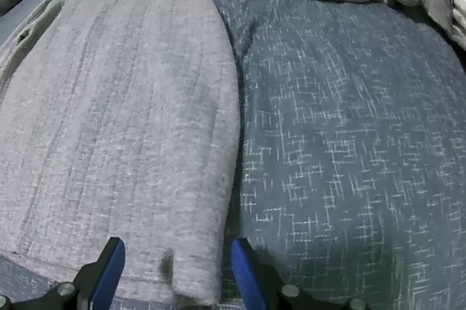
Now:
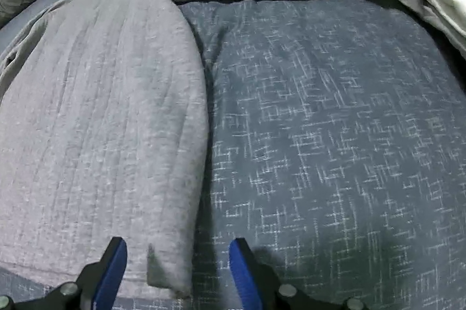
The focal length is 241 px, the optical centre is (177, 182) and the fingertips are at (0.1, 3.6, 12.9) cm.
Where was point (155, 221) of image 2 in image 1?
[187, 222]
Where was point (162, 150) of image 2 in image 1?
[195, 142]
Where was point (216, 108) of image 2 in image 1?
[247, 104]
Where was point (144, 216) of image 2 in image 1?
[170, 213]
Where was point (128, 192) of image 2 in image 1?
[151, 185]
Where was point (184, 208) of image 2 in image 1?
[217, 208]
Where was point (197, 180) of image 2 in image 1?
[229, 179]
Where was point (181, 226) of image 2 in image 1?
[214, 229]
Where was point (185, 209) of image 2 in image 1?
[218, 210]
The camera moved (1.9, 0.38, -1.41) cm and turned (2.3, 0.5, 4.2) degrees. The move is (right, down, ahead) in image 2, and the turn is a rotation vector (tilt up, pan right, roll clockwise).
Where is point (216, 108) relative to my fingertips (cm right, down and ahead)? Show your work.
Match in image 1: (247, 104)
Lens distortion: too large to triangulate
Depth by eye ≈ 20.7 cm
Right of the camera ≈ 3.5 cm
Down from the camera ≈ -6.6 cm
From the fingertips = (right, down, depth) − fingertips = (3.5, -6.6, 20.7) − (0.1, 3.6, 12.9) = (3.4, -10.2, 7.8) cm
Between the fingers? no
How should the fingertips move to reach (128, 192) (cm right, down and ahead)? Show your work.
Match in image 1: (151, 185)
Lens distortion: small
Without the rotation = (151, 185) rotated by (-2.3, -0.5, -4.2) degrees = (149, 197)
Shift in x = 149 − 128 = 21 px
Pixels from centre = 149 − 177 = -28 px
Depth = (focal length × move right − pixels from centre × move ahead) / shift = (241 × 1.9 − (-28) × (-1.41)) / 21 = (457.9 − 39.48) / 21 = 418.42 / 21 = 19.9 cm
Right of the camera = (x − centre x) × depth / focal length = (128 − 177) × 19.9 / 241 = -4.0 cm
Down from the camera = (y − centre y) × depth / focal length = (192 − 182) × 19.9 / 241 = 0.8 cm
From the fingertips = (right, down, depth) − fingertips = (-4.0, 0.8, 19.9) − (0.1, 3.6, 12.9) = (-4.1, -2.8, 7.0) cm
Between the fingers? no
